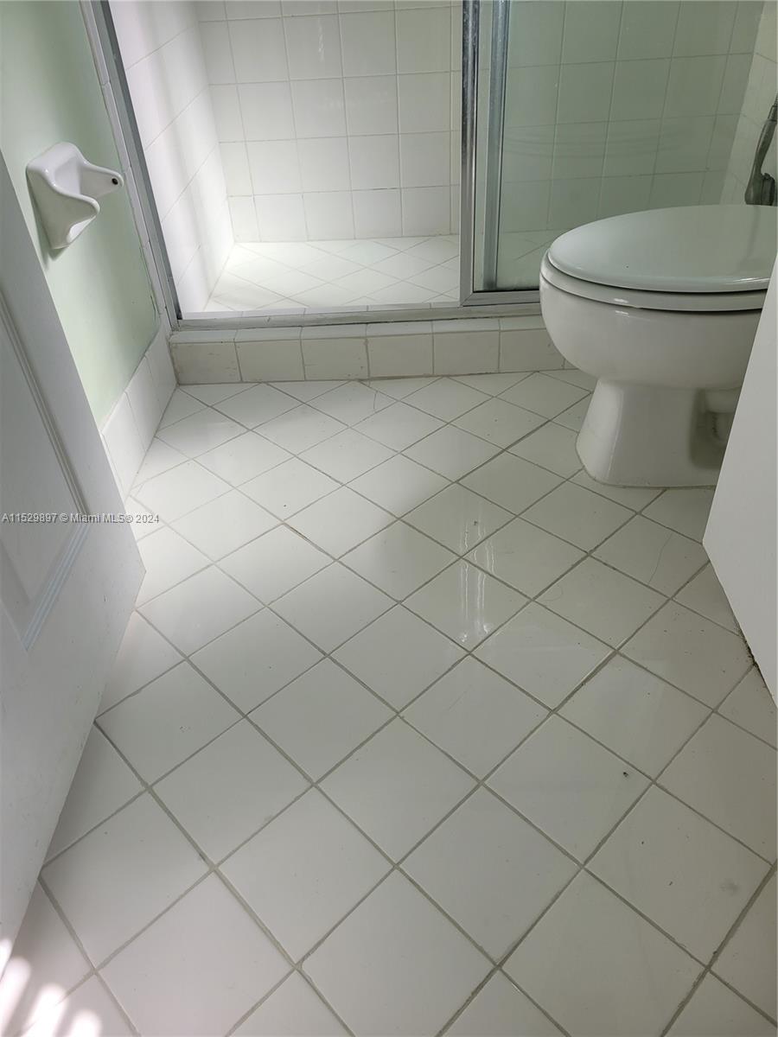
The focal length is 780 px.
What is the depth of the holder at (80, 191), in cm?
126.7
